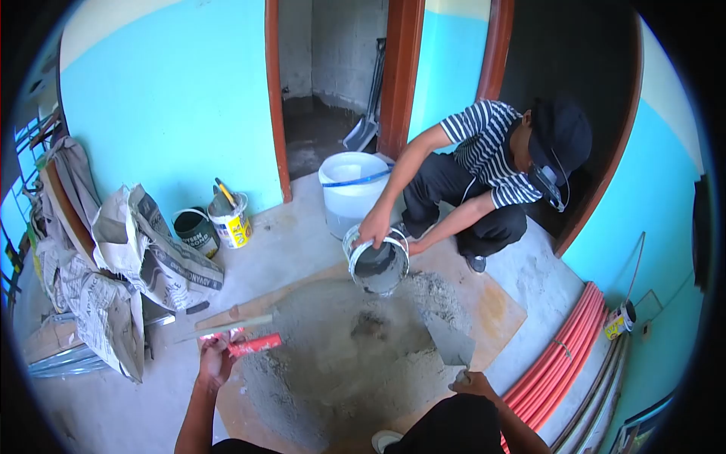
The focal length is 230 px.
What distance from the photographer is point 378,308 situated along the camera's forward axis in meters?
0.768

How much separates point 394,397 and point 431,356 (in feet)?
0.552

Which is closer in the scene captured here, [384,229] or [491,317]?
[384,229]

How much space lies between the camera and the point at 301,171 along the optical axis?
149.8 cm

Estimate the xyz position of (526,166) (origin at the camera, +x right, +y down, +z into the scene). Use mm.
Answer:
(425, -160, 445)

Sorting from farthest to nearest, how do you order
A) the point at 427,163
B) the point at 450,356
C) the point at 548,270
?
the point at 548,270, the point at 427,163, the point at 450,356

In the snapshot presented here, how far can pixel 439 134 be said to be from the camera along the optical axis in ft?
1.935

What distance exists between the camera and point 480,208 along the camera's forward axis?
0.680 m

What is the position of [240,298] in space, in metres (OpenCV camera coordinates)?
(-0.438, 0.256, 0.784)

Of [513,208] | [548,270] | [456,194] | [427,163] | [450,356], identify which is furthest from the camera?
[548,270]

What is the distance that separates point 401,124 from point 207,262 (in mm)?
1335

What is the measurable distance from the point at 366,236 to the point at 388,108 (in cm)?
115.7

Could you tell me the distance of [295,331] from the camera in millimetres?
683

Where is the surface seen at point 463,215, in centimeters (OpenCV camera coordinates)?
(37.2, -5.2, 73.7)

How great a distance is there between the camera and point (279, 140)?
3.137 feet

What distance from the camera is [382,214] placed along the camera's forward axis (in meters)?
0.583

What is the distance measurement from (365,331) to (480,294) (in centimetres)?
50.0

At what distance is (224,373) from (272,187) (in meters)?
0.930

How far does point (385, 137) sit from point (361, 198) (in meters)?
0.869

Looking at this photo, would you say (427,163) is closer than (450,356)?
No

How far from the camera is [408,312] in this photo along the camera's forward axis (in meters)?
0.776

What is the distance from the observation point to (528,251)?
101.2cm

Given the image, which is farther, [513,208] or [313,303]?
[313,303]
